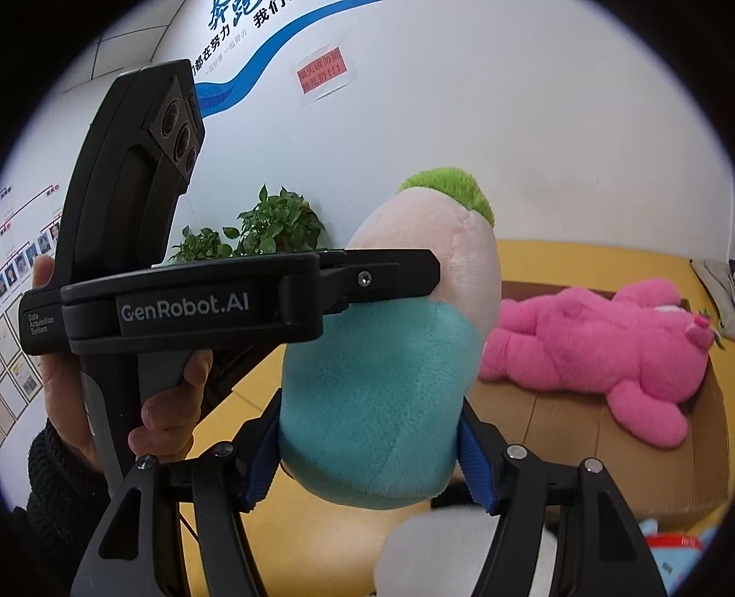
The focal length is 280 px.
Q1. I'd like to know the distance between the bright pink plush bear located at (596, 349) and pixel (212, 179).
A1. I get 199.0 centimeters.

Q2. which one closer to camera, pixel (432, 104) or the bright pink plush bear located at (596, 349)?
A2. The bright pink plush bear located at (596, 349) is nearer.

Q3. Tell me if pixel (207, 337) is farther away than pixel (383, 385). Reply YES or NO.
A3. NO.

Q4. What's the camera depth reading for pixel (173, 193)?
A4. The camera is 9.7 centimeters from pixel (173, 193).

Q5. in the picture how much farther away pixel (212, 179) is than pixel (333, 497)
A5. 137.3 centimeters.

Q6. I need to know: is pixel (427, 246) over 20 centimeters from the camera? Reply YES or NO.
A6. NO.

Q7. Find the distance between pixel (173, 193) and pixel (432, 104).
A7. roughly 86.6 centimeters

Q8. Could you work out the distance between pixel (333, 497) and pixel (427, 246)?
A8. Looks like 10.8 centimeters.

